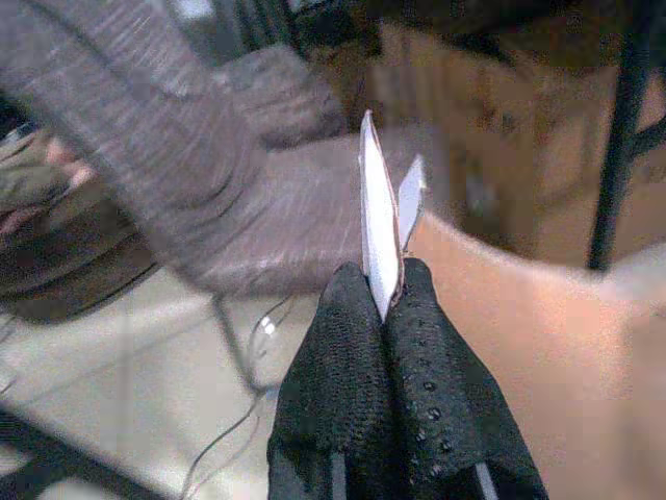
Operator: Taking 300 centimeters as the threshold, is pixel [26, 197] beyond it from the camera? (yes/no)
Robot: No
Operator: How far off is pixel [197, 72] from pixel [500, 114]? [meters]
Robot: 0.572 meters
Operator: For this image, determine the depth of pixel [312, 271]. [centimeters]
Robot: 63.4 centimeters
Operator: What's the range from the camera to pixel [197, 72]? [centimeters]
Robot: 80.1 centimeters
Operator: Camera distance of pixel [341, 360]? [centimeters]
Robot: 6.3 centimeters
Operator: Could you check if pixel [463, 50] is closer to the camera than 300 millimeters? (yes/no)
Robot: No
